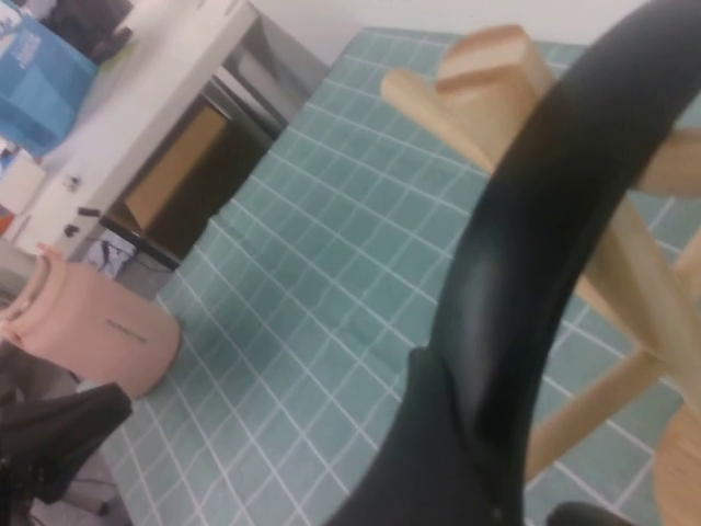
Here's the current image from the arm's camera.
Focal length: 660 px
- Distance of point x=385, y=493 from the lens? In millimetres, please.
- 75 millimetres
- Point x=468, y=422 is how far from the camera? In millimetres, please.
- 85 millimetres
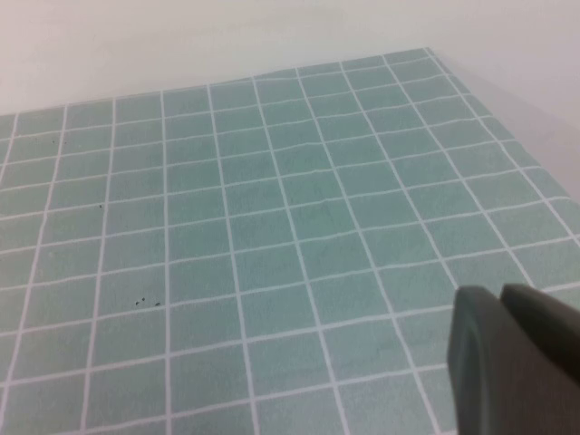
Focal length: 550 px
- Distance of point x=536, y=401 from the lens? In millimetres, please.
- 75 millimetres
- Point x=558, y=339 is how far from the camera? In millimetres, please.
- 91 millimetres
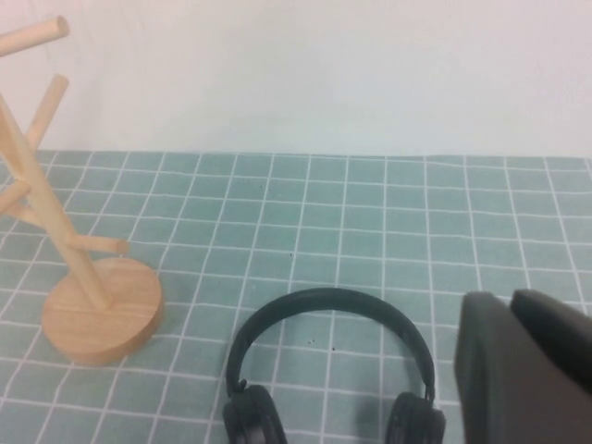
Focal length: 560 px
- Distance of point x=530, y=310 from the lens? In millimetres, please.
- 104 millimetres
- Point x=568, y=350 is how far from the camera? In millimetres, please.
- 90 millimetres
